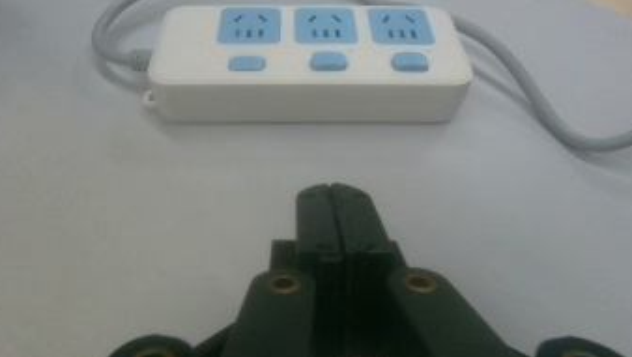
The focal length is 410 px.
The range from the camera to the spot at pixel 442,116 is 22.6 centimetres.
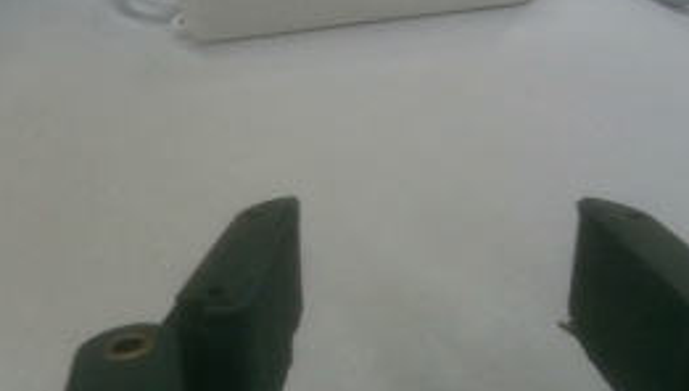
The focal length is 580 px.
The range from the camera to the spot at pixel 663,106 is 20.7 centimetres.
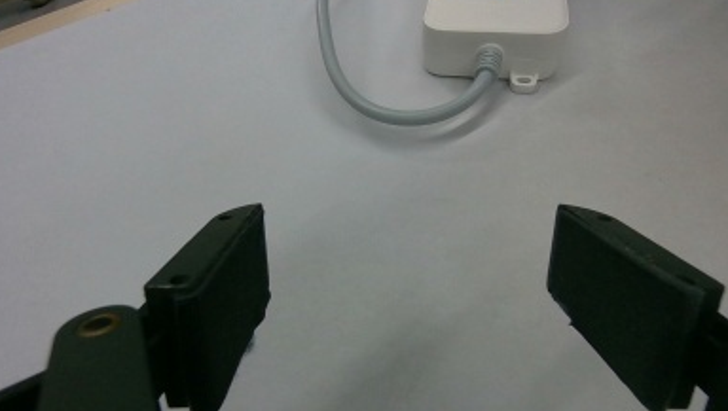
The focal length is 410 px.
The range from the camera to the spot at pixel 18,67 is 28.4 centimetres.
